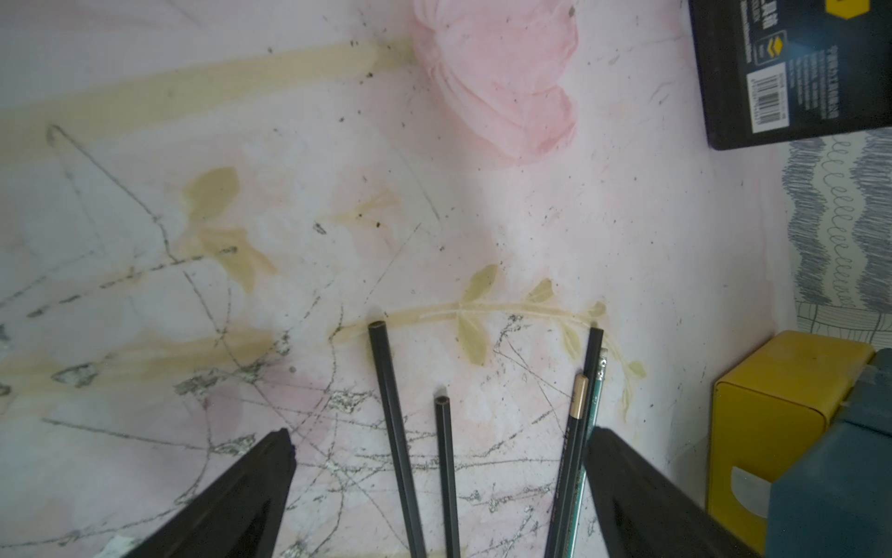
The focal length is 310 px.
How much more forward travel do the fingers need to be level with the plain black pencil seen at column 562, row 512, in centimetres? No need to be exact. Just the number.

5

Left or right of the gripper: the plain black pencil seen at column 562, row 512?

right

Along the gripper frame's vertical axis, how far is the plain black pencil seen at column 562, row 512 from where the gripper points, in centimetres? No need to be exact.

13 down

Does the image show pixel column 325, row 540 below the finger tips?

yes

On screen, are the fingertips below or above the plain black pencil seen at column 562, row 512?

above

